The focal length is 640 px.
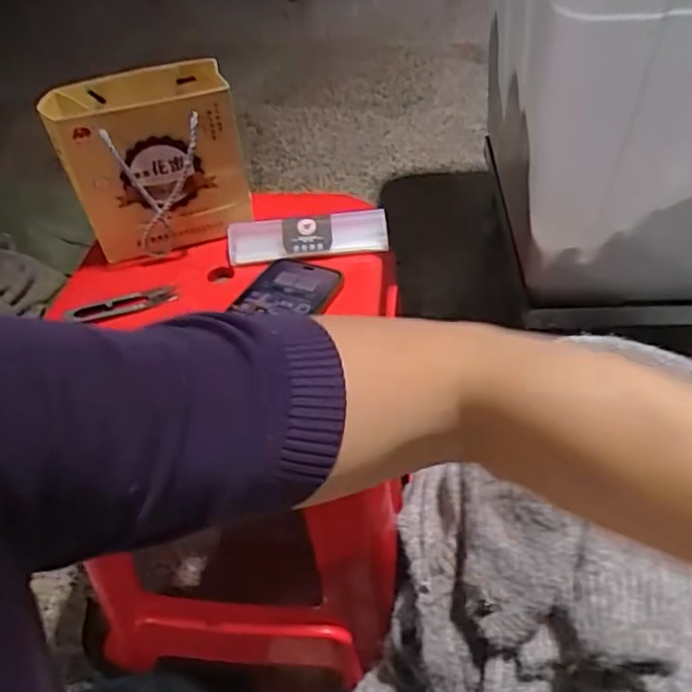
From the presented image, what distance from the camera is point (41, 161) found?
5.442ft

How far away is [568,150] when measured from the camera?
952 mm

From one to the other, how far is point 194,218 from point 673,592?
0.508 meters

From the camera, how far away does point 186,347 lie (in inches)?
8.85

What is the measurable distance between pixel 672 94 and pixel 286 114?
1.203 meters

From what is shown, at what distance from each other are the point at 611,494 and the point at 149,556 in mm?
816

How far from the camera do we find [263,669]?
2.594 feet

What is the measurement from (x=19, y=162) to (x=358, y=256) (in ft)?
4.652

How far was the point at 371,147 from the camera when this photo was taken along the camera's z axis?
1.695 m

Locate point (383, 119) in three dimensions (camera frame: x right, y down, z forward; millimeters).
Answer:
(105, -629, 1777)

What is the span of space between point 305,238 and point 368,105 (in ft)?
4.469

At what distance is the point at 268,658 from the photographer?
2.335 ft

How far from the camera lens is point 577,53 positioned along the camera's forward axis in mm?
753

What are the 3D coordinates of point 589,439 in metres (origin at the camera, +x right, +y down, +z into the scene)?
(0.088, 0.034, 0.232)

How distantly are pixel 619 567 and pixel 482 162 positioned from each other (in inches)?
50.58

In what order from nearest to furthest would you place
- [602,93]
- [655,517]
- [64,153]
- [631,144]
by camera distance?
[655,517] → [64,153] → [602,93] → [631,144]

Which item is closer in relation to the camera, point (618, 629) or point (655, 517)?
point (655, 517)

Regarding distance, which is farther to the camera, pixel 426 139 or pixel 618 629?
pixel 426 139

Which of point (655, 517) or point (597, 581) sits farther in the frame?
point (597, 581)

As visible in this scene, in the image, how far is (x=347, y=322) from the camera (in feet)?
0.882

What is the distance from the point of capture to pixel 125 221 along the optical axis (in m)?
0.588

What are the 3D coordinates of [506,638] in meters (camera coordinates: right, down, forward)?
(0.131, 0.238, 0.521)

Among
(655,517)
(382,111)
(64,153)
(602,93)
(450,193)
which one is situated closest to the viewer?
(655,517)
